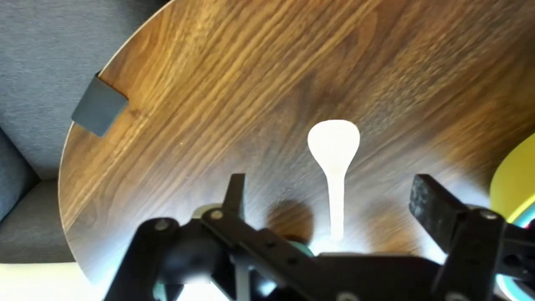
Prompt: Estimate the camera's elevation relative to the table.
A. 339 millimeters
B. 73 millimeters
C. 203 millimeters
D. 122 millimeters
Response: C. 203 millimeters

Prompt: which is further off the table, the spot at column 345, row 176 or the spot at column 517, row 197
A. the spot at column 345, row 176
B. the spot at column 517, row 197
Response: B. the spot at column 517, row 197

